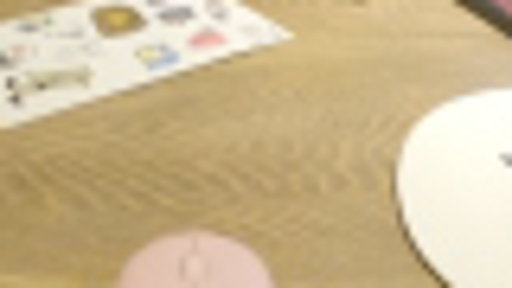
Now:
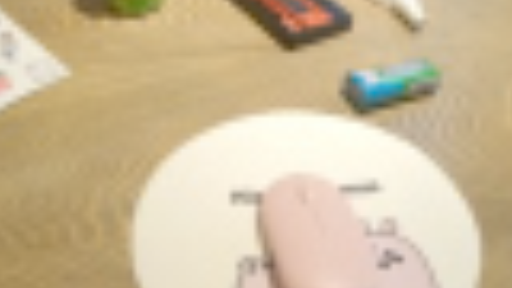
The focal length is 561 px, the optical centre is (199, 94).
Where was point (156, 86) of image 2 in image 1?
[393, 57]
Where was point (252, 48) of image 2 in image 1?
[484, 36]
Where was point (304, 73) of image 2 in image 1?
out of view
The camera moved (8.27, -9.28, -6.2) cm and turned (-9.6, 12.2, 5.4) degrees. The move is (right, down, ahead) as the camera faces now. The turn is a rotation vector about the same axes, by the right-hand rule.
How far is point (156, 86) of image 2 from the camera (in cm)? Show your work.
Same point in image 1: (393, 57)
Lens distortion: too large to triangulate
Depth by eye ≈ 45.0 cm
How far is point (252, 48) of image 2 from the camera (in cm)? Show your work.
Same point in image 1: (484, 36)
Lens distortion: too large to triangulate
Depth by eye ≈ 49.4 cm
